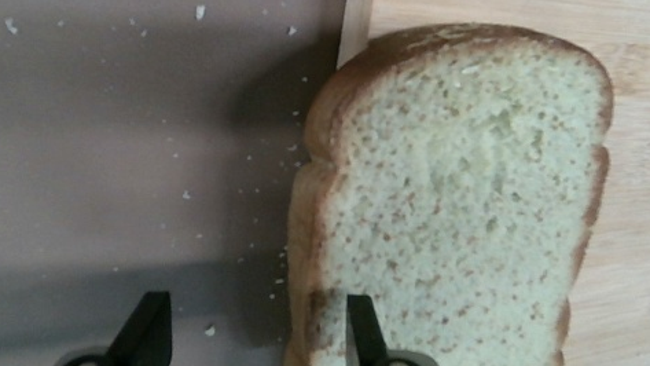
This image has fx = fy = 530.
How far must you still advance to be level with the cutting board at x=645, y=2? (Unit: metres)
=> About 0.029 metres.
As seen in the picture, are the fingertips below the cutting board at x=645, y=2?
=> Yes.
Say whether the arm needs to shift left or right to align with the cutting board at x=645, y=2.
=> I'm going with right.
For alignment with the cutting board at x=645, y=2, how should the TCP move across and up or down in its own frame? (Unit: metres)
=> You'd move 0.132 metres right and 0.101 metres up.
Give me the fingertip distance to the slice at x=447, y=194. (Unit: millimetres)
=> The slice at x=447, y=194 is 69 millimetres away.
